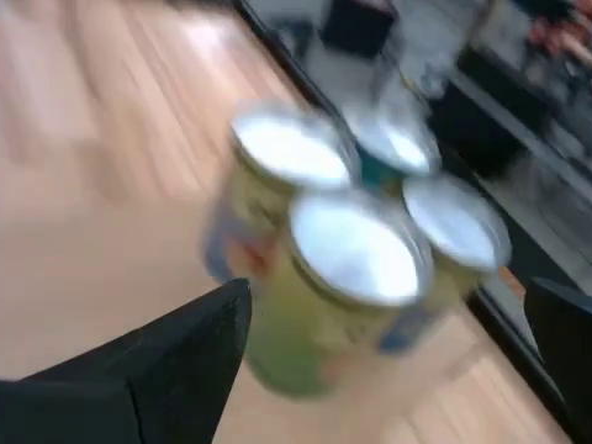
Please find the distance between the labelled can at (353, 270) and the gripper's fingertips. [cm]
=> 5.7 cm.
